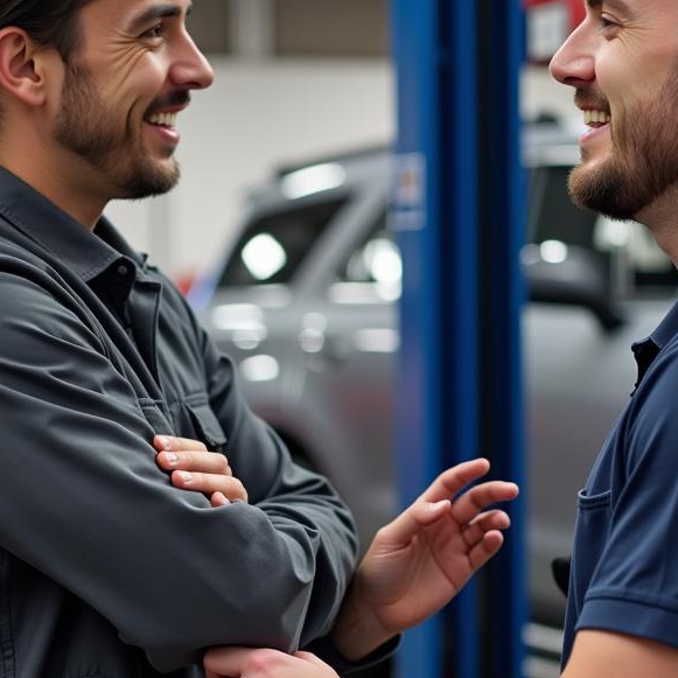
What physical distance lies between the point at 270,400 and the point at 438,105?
10.6ft

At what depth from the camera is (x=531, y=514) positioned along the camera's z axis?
16.8 feet

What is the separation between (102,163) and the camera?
196cm

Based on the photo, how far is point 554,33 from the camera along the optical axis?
499 cm

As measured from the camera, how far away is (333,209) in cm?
657

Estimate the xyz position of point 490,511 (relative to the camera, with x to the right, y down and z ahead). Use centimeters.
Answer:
(18, 21, 208)

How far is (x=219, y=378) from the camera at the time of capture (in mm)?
2207

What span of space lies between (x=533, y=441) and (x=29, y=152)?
3277mm

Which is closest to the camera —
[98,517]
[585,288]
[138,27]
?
[98,517]

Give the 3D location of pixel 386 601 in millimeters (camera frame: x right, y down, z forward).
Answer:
(57, 312, 2071)

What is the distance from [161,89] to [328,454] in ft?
14.1

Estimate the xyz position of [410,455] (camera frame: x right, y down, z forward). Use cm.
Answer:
(14, 23, 339)

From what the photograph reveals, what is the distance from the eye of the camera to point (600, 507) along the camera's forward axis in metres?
1.56

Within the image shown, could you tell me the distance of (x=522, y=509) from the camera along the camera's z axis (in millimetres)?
3265

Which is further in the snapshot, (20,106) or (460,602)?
(460,602)

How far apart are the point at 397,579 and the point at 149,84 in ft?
2.11

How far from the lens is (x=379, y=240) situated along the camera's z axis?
20.7 ft

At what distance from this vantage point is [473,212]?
332 centimetres

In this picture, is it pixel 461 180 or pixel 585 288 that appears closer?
pixel 461 180

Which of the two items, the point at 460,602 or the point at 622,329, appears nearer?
the point at 460,602

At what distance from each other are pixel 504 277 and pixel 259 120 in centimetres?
1371

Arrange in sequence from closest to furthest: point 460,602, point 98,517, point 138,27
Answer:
point 98,517 → point 138,27 → point 460,602

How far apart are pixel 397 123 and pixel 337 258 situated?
2.97 m
